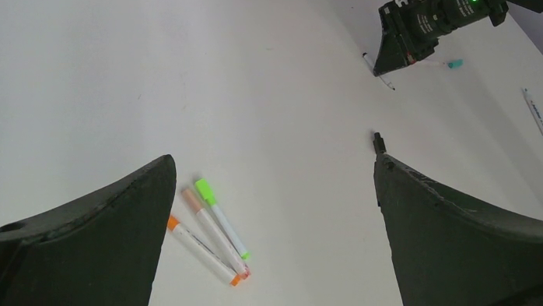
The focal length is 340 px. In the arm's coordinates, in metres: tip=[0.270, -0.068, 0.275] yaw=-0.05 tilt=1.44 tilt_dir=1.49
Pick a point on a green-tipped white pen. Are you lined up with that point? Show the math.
Green-tipped white pen: pixel (202, 185)
Spot straight below the gripper: (220, 259)
Error right in the image ≈ -0.029 m
Error up in the image ≈ 0.081 m
Image right, in the arm's axes = (cos(yaw), sin(yaw)) = (cos(-0.05), sin(-0.05)) = (0.999, -0.050)
Image up, in the arm's axes = (-sin(yaw), cos(yaw)) = (0.050, 0.999)
Move = error right · image right + error up · image up = -0.029 · (0.999, -0.050) + 0.081 · (0.050, 0.999) = (-0.025, 0.082) m
Goal = tip + move = (0.270, -0.068) + (-0.025, 0.082) = (0.245, 0.014) m
Distance to move = √((-0.025)² + 0.082²) = 0.086 m
Lined up (within 0.02 m)? 0.086 ≥ 0.02, so no
